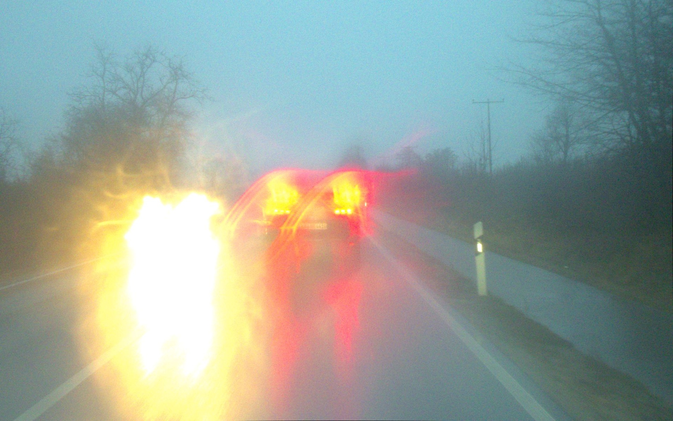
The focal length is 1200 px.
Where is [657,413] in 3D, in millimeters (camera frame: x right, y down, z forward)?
(2461, 1567, 9160)

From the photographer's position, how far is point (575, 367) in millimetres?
11208

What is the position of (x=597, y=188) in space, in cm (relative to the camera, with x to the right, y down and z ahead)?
(1247, -84, 5697)

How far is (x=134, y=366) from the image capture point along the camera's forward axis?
10418mm

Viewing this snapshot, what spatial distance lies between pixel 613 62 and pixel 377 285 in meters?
16.8

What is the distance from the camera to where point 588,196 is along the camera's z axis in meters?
57.0

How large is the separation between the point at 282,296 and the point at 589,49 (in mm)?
24685

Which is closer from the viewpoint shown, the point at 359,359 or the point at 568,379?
the point at 568,379

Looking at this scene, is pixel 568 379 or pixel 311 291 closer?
pixel 568 379

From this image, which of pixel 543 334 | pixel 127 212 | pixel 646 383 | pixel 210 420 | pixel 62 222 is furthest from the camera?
pixel 127 212

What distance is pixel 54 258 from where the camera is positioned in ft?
127

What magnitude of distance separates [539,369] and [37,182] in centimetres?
2909

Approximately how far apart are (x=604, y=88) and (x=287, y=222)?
23.8 m

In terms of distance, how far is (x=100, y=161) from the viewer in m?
51.2

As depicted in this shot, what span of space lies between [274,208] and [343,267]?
1.58 meters

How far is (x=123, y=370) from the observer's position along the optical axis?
33.8ft

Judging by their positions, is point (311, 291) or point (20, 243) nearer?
point (311, 291)

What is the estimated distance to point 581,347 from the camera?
1290cm

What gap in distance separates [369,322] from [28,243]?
17.9m

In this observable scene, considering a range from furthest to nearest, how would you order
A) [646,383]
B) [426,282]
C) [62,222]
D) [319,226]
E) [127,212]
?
1. [127,212]
2. [62,222]
3. [319,226]
4. [426,282]
5. [646,383]

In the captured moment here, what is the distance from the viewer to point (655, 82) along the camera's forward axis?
3502 cm

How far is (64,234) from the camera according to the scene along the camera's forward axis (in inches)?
1617

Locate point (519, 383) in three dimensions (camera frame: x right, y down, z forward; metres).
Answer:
(1.47, 1.40, 9.53)
